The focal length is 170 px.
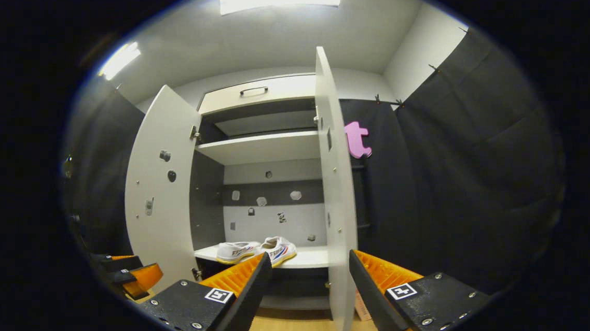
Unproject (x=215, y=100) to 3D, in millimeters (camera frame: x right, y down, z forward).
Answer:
(-371, -345, 651)

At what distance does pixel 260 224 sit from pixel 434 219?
100.5cm

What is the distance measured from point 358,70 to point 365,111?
58.94 inches

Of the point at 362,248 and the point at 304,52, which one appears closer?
the point at 362,248

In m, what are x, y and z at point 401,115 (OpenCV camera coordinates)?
(0.843, -0.480, 1.077)

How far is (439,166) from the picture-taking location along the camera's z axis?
722 millimetres

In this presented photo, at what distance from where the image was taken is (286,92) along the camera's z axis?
2.021 ft

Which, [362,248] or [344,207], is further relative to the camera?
[362,248]

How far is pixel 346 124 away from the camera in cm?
106.0

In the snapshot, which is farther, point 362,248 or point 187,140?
point 362,248

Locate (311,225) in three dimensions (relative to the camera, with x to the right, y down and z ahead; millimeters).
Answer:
(69, 300, 683)

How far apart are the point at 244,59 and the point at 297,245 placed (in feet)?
7.930

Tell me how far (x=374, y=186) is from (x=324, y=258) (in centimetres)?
62.3

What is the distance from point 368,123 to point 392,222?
779 millimetres

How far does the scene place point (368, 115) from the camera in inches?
42.99

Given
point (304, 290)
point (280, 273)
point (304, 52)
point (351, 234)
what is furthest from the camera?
point (304, 52)

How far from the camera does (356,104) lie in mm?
1134

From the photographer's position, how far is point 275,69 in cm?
190.4

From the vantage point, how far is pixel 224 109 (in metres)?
0.626

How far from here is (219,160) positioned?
2.442ft

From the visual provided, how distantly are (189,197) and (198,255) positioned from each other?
24.2 centimetres

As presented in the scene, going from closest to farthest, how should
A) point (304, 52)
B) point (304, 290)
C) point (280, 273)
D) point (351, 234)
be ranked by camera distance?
point (351, 234)
point (304, 290)
point (280, 273)
point (304, 52)

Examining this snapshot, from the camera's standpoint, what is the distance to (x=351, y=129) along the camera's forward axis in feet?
3.415
